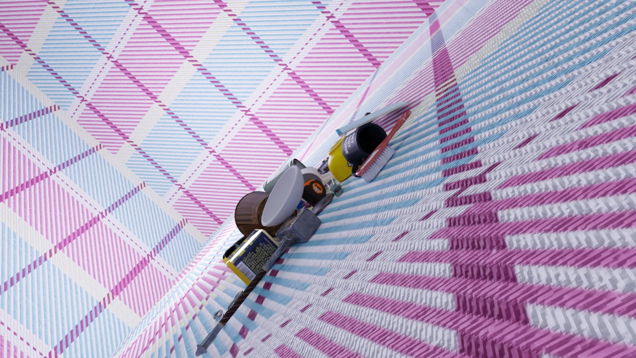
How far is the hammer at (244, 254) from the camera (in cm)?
85.0
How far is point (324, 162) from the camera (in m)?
1.25
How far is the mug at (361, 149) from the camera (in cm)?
93.5
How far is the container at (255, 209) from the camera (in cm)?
115.2
